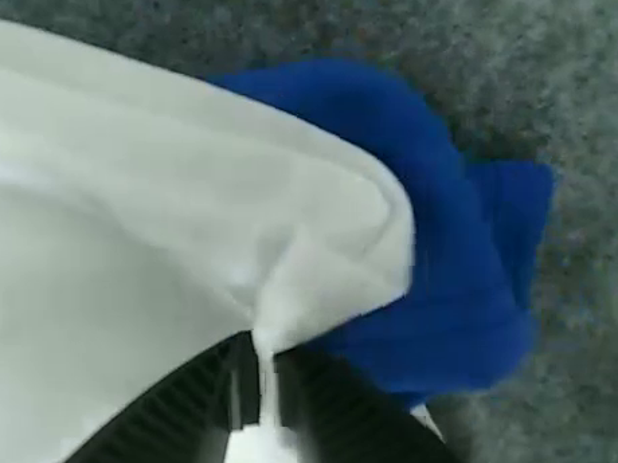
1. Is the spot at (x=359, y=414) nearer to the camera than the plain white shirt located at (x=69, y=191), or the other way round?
The spot at (x=359, y=414).
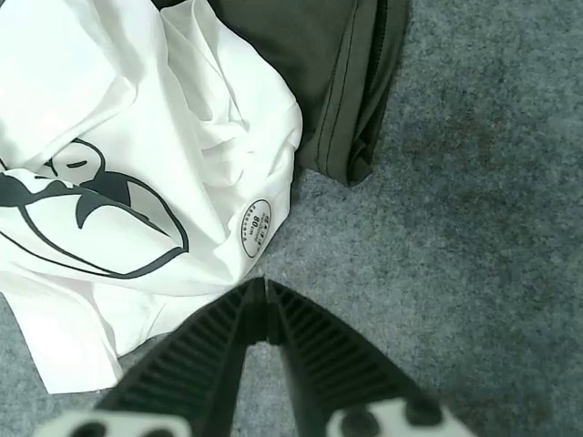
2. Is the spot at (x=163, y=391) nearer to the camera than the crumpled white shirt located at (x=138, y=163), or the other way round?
The spot at (x=163, y=391).
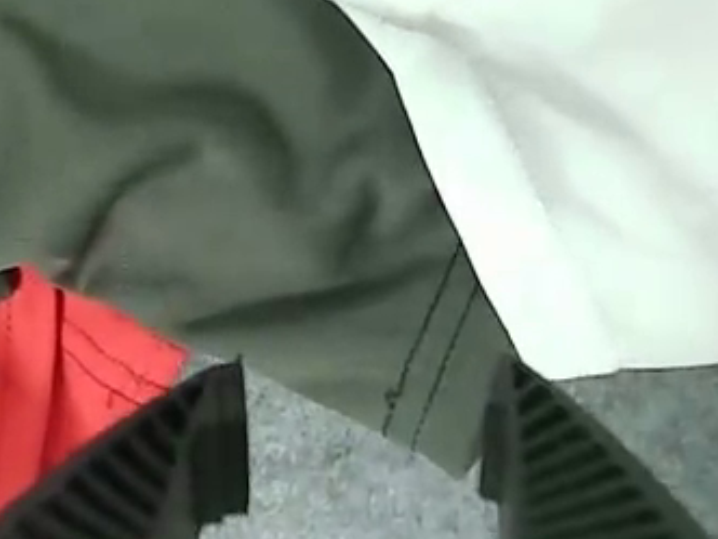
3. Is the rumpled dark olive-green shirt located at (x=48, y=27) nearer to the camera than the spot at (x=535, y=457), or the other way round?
The spot at (x=535, y=457).
